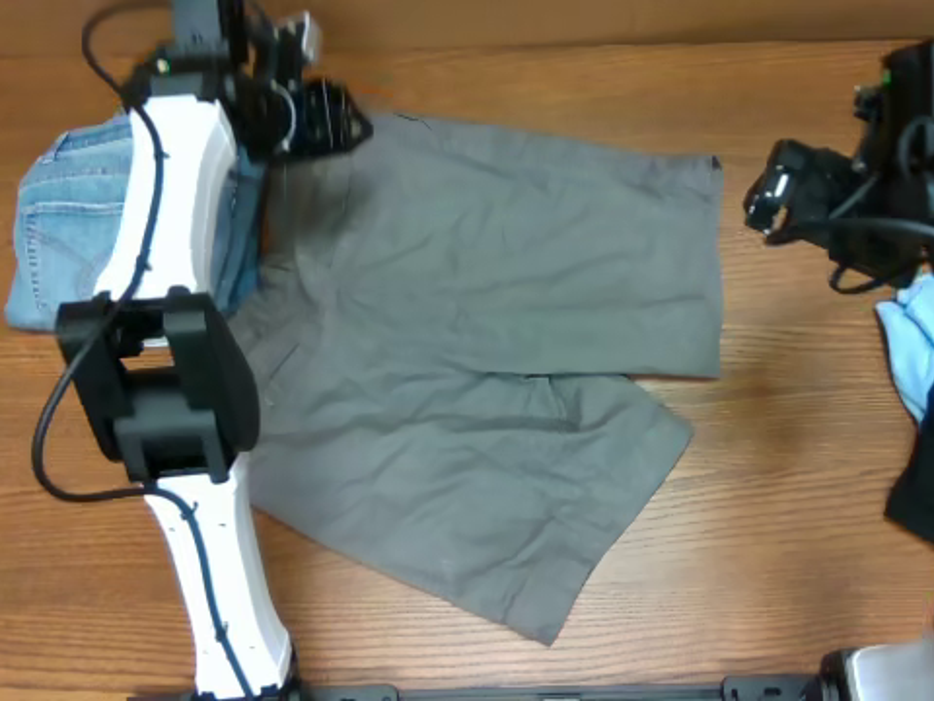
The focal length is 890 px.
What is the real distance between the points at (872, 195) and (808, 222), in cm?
5.8
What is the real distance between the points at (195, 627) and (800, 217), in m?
0.525
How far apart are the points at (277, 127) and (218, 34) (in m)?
0.095
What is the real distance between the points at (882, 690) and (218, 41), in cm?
70.5
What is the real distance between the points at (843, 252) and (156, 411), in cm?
48.4
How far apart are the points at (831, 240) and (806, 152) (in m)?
0.068
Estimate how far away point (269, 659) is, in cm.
66.8
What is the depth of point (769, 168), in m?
0.649
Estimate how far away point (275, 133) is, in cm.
78.5
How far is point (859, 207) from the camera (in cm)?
59.4
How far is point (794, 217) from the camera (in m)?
0.631
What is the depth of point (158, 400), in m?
0.572
